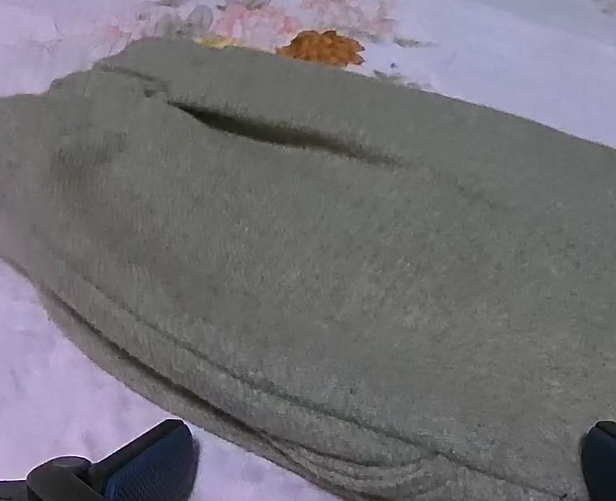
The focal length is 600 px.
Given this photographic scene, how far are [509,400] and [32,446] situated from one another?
133 mm

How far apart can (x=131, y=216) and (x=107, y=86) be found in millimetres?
79

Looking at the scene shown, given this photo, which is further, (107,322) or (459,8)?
(459,8)

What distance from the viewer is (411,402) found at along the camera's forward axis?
0.492ft

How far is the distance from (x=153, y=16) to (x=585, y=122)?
30.3cm

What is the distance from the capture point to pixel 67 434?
0.486 ft

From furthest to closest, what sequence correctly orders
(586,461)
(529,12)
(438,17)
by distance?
1. (529,12)
2. (438,17)
3. (586,461)

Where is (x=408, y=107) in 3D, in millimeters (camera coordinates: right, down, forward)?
(46, -68, 275)

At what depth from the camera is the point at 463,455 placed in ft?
0.46

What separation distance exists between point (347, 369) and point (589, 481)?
0.224 feet

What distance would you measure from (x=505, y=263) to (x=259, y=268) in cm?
8.7

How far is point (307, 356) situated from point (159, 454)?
5.2cm

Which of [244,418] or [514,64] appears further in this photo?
[514,64]

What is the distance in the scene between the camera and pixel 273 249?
18.4cm

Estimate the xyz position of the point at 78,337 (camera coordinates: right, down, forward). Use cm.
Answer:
(-7.0, 2.5, 17.1)

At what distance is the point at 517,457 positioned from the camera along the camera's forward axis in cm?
14.0

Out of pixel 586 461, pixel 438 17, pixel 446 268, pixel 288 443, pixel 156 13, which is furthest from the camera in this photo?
pixel 438 17

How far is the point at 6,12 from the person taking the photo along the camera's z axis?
1.202 ft

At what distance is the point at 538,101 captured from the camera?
0.37 metres

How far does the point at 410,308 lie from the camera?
17.8 cm

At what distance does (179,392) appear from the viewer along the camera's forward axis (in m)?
0.16

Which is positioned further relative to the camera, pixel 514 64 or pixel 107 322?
pixel 514 64

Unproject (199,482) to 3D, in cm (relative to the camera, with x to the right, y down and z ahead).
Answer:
(-2.8, 5.6, 13.8)
